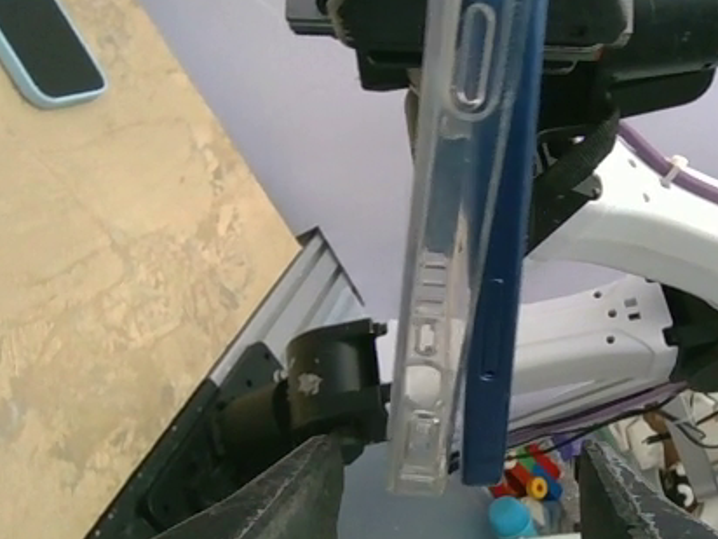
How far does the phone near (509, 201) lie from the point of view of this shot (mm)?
Approx. 95 millimetres
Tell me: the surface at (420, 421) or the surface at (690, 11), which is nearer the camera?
The surface at (420, 421)
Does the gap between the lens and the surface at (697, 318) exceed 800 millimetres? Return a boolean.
False
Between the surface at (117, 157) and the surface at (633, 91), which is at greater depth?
The surface at (117, 157)
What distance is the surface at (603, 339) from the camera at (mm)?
Approx. 460 millimetres
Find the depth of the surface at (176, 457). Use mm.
Approx. 528 millimetres
